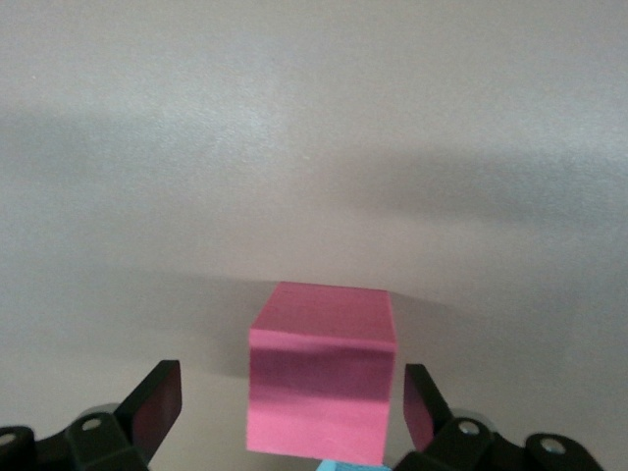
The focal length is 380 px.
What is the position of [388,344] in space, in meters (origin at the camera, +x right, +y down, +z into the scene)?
(0.028, 0.041, 0.149)

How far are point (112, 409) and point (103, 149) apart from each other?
14.8 cm

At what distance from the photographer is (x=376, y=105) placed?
0.19 m

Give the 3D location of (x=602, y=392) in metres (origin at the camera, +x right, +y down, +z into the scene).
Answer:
(0.157, 0.084, 0.207)

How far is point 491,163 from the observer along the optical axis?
7.42 inches

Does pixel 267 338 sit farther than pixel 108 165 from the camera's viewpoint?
No

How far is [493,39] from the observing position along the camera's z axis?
0.18m

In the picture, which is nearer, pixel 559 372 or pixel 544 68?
pixel 544 68

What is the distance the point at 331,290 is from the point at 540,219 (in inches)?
4.44

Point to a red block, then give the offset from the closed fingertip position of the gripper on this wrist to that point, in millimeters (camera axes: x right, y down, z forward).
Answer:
(323, 373), offset (13, -8, -11)

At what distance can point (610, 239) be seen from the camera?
190 millimetres

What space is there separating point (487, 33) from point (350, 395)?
0.17 m

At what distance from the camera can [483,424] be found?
0.10 metres

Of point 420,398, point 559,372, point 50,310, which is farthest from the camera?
point 50,310

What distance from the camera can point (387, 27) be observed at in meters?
0.18

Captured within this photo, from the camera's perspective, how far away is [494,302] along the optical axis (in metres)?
0.20

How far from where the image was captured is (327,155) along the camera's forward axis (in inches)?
7.74

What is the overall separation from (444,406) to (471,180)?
0.12 metres
